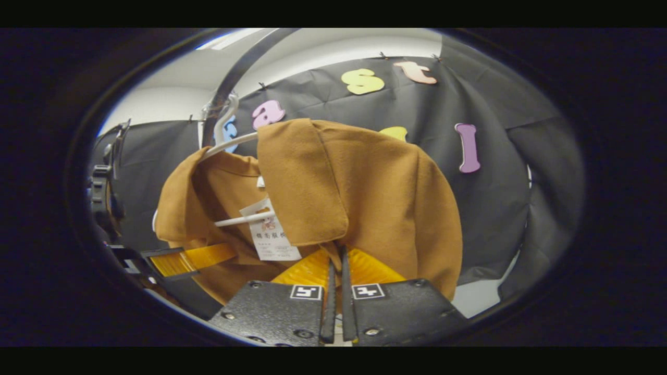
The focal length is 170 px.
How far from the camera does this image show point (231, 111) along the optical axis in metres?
0.145

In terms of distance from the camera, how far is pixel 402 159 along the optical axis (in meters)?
0.141

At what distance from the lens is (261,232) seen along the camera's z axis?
0.556 feet

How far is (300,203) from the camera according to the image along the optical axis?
0.448ft

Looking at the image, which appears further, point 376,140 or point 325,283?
point 376,140

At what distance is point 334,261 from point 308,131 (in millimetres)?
124

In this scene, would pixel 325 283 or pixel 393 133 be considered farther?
pixel 393 133

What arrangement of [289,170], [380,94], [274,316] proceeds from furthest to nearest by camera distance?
[380,94] > [289,170] > [274,316]

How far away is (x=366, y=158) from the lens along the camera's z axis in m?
0.142

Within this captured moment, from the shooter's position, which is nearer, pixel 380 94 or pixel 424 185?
pixel 424 185

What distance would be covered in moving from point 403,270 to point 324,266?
0.274ft

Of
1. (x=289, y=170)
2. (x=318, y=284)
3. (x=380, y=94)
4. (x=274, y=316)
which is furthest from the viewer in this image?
(x=380, y=94)

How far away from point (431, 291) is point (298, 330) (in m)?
0.067

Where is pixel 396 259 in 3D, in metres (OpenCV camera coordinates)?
(0.061, 0.056, 0.139)

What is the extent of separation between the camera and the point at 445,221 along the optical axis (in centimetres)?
14.3

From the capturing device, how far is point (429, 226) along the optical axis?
0.482 ft

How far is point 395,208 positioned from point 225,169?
188 mm

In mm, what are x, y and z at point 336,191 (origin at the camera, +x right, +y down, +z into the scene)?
(7, -11, 141)

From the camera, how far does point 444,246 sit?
144 mm

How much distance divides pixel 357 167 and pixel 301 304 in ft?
0.399

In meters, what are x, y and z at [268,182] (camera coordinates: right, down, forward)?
(-0.052, -0.022, 0.140)

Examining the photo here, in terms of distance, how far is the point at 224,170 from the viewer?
0.171m

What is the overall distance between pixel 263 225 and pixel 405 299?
0.149 metres
